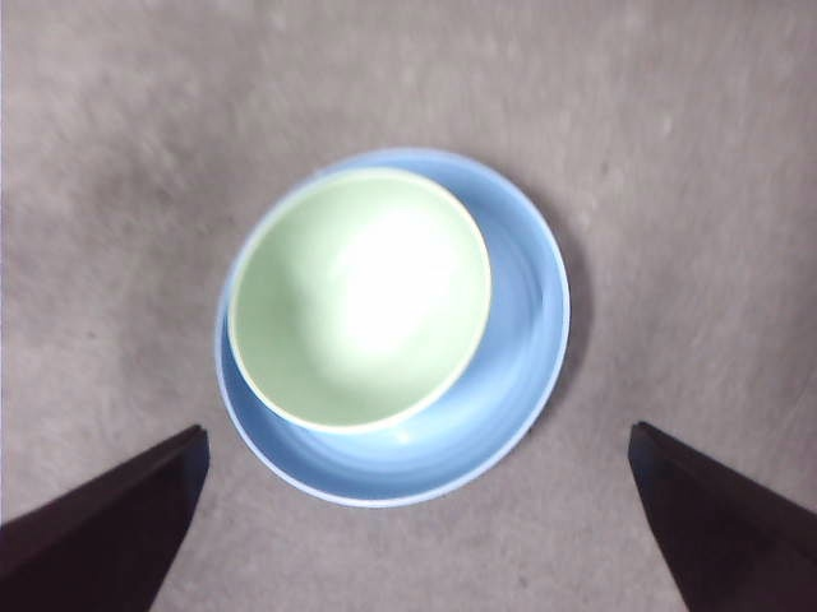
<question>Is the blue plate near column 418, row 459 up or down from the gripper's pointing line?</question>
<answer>Down.</answer>
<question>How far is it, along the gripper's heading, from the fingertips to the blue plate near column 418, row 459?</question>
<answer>Around 14.7 centimeters.</answer>
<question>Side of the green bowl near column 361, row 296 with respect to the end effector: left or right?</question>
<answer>Left.</answer>
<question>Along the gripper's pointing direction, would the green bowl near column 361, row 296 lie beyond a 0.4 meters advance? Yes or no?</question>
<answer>No.</answer>
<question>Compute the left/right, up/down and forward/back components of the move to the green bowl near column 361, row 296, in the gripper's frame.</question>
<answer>Left 3.5 centimeters, then down 4.9 centimeters, then forward 22.3 centimeters.</answer>
